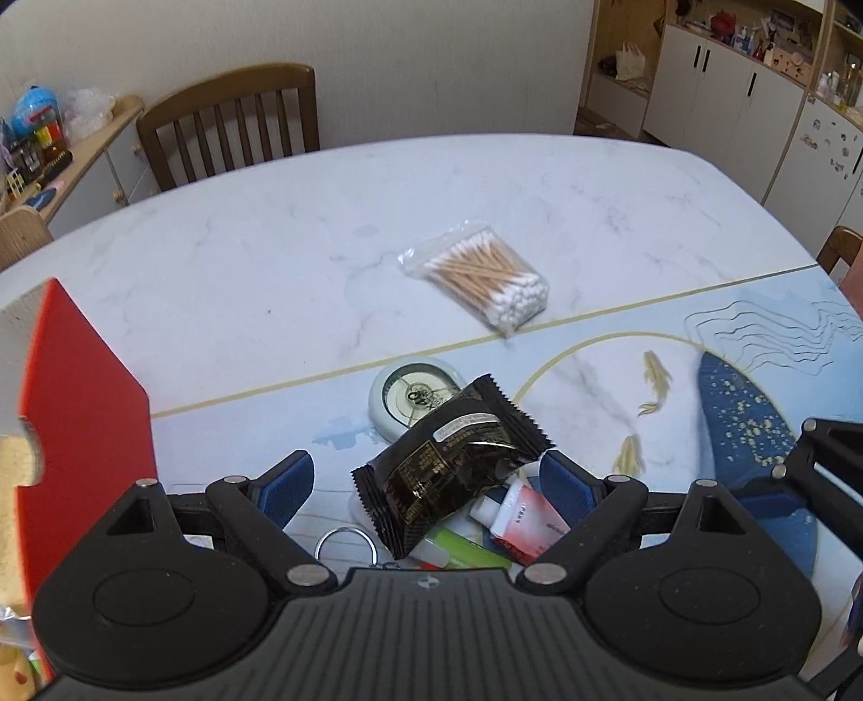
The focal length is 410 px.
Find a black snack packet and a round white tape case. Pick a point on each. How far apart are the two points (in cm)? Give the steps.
Black snack packet: pixel (450, 466), depth ~ 14.8 cm
Round white tape case: pixel (412, 399), depth ~ 20.4 cm
Gap in the image plane ~ 2.6 cm
Depth gap = 20.4 - 14.8 = 5.6 cm
Total distance = sqrt(gap in the image plane**2 + depth gap**2) = sqrt(2.6**2 + 5.6**2) = 6.2 cm
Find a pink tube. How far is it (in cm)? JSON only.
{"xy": [520, 520], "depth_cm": 15.3}
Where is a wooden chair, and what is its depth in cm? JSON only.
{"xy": [230, 126], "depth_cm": 80.6}
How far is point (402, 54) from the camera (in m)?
0.831
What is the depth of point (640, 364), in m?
0.237
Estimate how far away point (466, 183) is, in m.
0.360
